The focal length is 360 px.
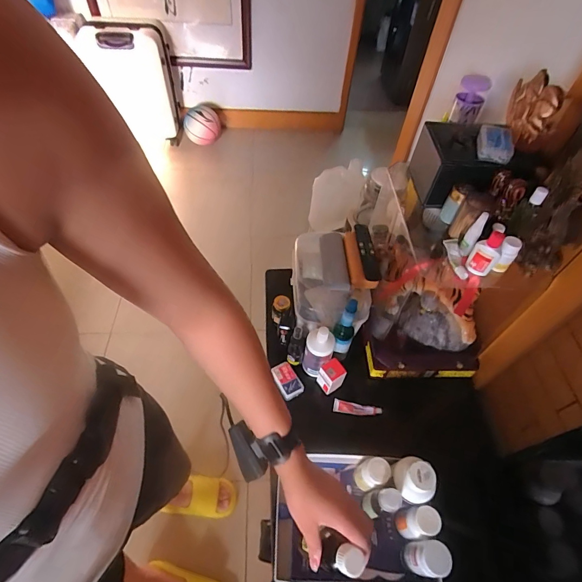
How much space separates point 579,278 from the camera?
0.631m

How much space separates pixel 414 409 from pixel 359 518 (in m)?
0.630

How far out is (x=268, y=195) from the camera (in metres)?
2.139

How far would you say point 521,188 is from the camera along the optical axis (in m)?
0.582

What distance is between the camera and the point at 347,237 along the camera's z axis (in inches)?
33.63

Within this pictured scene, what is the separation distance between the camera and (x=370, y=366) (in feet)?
2.756

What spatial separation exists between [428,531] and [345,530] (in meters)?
0.267

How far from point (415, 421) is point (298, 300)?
1.629ft

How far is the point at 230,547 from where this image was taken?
1059mm

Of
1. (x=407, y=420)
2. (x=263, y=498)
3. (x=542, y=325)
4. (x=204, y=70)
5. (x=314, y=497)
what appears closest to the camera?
(x=314, y=497)

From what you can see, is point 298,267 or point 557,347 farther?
point 298,267

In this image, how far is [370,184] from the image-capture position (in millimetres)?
1006

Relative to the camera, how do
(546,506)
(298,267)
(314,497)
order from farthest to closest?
(298,267)
(546,506)
(314,497)

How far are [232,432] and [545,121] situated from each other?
27.60 inches

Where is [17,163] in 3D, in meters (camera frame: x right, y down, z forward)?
(-0.130, -0.061, 0.171)

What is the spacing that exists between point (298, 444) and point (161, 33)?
2036mm

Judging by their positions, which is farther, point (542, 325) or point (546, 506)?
point (542, 325)

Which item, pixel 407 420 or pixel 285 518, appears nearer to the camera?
pixel 285 518

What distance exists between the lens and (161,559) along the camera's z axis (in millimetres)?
1031

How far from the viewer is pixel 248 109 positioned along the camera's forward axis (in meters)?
2.160

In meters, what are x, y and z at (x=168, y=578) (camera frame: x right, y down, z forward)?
(-0.320, 0.754, 0.942)

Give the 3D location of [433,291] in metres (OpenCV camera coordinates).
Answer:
(0.309, 0.001, 0.776)

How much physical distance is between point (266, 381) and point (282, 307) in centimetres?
45.9
